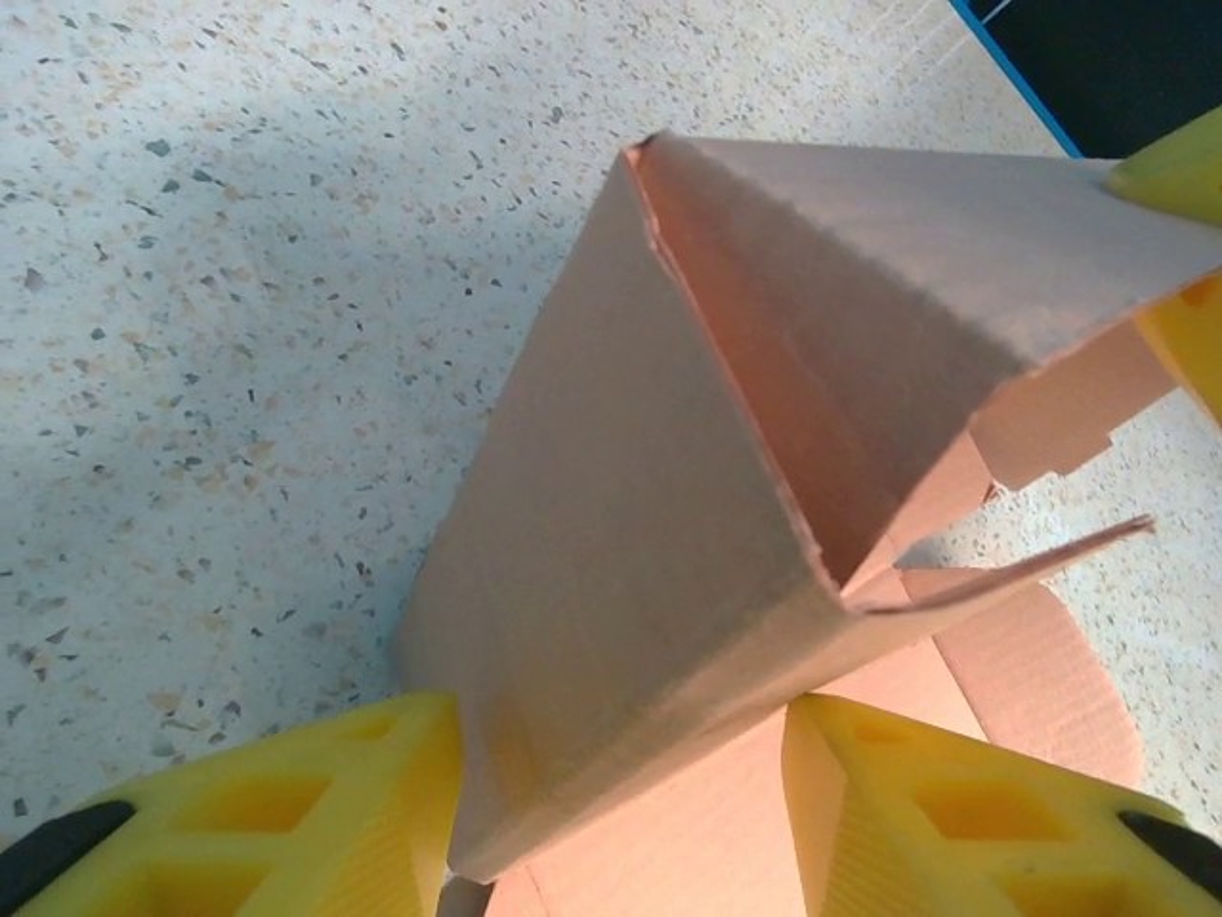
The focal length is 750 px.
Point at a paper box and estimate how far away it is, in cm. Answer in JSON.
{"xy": [783, 335], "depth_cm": 5.5}
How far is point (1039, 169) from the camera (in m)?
0.102
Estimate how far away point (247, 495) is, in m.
0.130
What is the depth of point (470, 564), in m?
0.102
